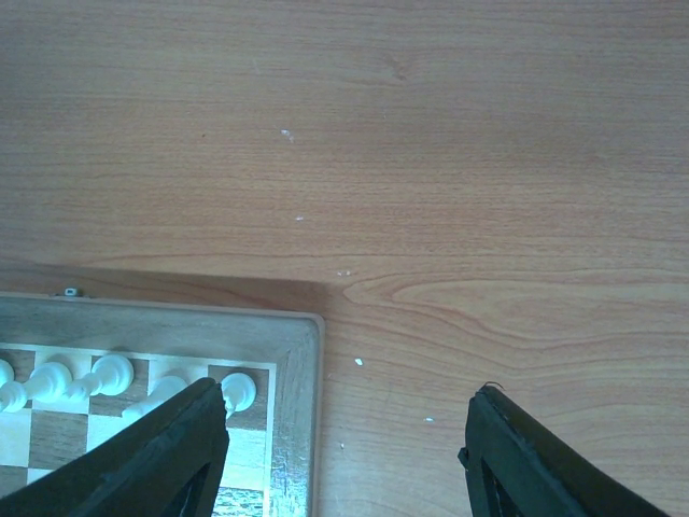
Relative to the camera, the spot at (167, 430) sits at a depth of 7 centimeters.
Relative to the camera, the spot at (195, 375) sits at a depth of 21 centimeters.
Relative to the camera, the spot at (96, 326) sits at a depth of 21 centimeters.
Relative to the camera, the spot at (52, 364) sits at a depth of 21 centimeters.
Relative to the camera, the spot at (621, 278) sits at a depth of 21 centimeters.
Relative to the camera, the spot at (391, 322) sits at a depth of 22 centimeters.
